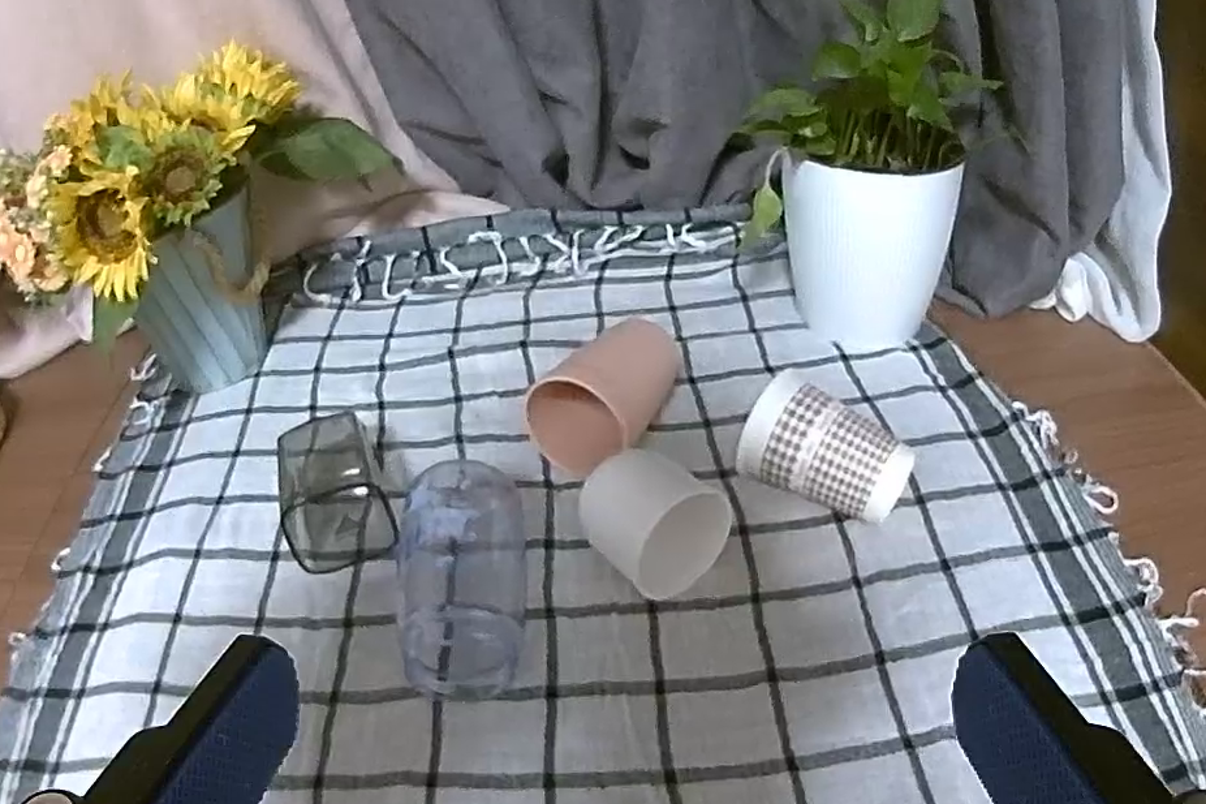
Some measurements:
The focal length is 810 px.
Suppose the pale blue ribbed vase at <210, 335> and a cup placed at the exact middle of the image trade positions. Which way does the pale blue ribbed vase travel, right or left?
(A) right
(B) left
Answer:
(A)
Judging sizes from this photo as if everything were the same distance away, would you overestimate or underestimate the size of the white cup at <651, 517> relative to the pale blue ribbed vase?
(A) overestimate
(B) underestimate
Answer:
(A)
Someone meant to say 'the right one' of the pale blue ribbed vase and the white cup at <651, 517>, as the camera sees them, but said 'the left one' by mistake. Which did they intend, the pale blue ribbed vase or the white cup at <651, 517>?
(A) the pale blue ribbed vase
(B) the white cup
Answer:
(B)
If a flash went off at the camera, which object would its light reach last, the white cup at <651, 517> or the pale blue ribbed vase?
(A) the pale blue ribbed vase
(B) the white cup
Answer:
(A)
